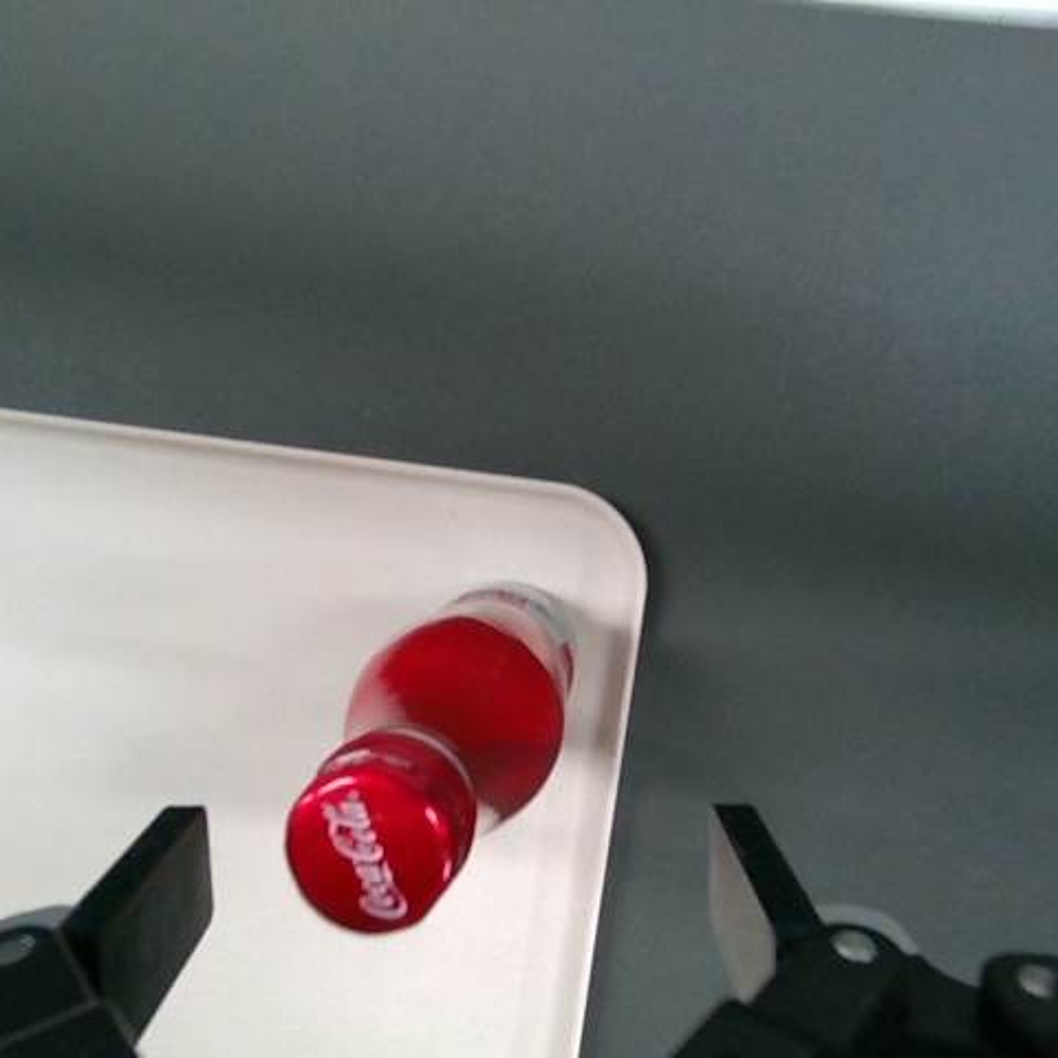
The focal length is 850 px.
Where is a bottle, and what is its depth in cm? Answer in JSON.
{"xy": [452, 783], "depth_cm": 15.5}
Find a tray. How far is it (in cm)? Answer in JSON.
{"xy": [65, 629], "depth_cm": 32.7}
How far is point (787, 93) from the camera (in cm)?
30.4
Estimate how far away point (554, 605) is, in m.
0.306
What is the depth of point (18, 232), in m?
0.327
